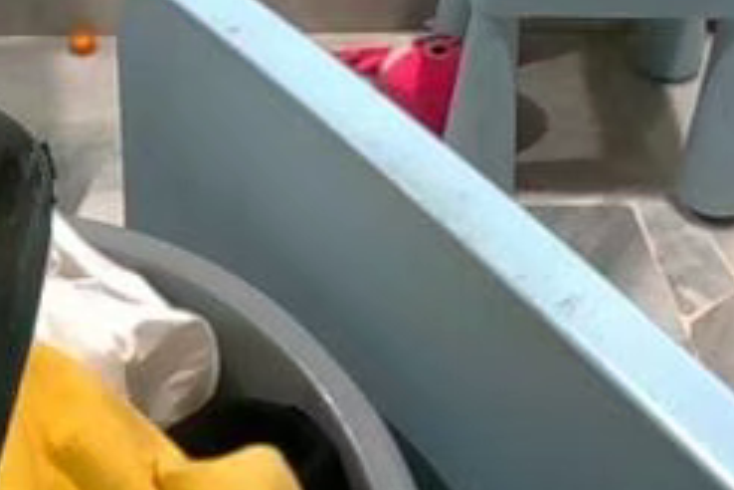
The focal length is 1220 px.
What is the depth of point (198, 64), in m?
0.476
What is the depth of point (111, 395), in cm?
32.4
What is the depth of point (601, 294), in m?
0.365
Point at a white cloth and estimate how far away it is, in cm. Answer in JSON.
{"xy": [156, 354], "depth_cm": 37.3}
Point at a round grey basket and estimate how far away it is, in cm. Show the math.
Pixel: (275, 363)
Edges: (241, 392), (300, 330)
Apparent size = sqrt((300 - 241)**2 + (392 - 330)**2) = 86 px
Physical size ~ 3.0 cm
Depth = focal length * physical size / apparent size = 1220 * 3.0 / 86 = 42.6 cm
